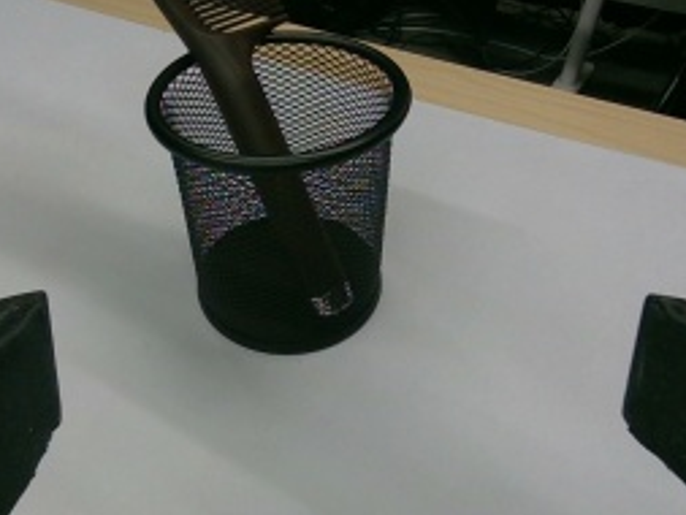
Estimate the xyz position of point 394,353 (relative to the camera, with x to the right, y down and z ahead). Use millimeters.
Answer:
(21, 40, 244)

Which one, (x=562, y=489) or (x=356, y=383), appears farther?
(x=356, y=383)

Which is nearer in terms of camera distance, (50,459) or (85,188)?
(50,459)

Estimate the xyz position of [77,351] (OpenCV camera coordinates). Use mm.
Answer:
(-112, 40, 238)

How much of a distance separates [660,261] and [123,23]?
41.5cm

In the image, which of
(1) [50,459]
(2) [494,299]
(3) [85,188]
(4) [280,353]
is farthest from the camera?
(3) [85,188]

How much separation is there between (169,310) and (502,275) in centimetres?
15.2

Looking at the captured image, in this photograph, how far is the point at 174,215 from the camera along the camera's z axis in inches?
11.88

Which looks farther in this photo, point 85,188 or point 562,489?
point 85,188

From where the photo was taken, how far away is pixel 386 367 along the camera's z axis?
23.9 centimetres

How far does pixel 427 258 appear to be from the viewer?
0.284 meters

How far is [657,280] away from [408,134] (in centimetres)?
15.4

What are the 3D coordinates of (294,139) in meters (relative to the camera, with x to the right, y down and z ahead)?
(-0.022, -0.052, 0.259)

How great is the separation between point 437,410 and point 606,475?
60 mm

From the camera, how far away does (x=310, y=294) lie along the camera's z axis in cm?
22.2

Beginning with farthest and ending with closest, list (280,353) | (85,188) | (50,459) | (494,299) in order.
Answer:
(85,188), (494,299), (280,353), (50,459)

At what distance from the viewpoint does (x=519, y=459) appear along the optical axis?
0.698 ft

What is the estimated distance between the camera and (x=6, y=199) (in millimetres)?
308

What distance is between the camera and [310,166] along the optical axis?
0.171m

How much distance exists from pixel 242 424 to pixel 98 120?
24.1cm

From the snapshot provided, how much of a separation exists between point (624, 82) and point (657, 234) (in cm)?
161.0

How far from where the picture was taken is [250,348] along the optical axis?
0.242m

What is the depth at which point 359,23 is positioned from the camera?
1850 millimetres
